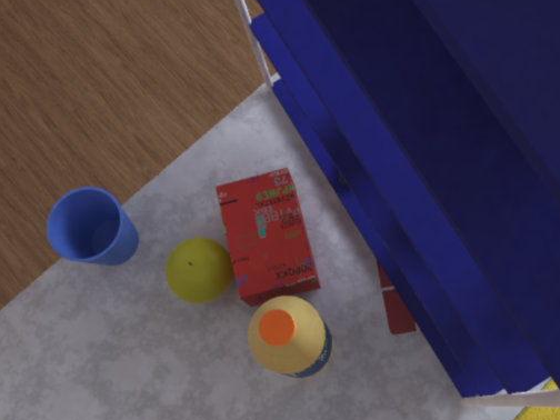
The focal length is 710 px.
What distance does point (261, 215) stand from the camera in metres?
0.75

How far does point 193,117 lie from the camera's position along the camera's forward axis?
1.86 m

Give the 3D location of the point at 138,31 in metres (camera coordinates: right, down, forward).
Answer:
(-0.380, -0.482, 1.954)

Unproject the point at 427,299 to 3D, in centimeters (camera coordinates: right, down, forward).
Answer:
(12.9, 7.9, 61.2)

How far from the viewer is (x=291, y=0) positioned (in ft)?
1.79

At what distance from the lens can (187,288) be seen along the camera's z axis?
0.74 m

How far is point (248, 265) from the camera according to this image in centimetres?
73.5

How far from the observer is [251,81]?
1.87 meters

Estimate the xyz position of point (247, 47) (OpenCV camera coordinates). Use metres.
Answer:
(-0.086, -0.434, 1.896)

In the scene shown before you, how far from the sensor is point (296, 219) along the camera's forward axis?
0.74 m

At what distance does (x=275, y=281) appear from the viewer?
2.382 feet

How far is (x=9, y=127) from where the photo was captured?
1928 millimetres
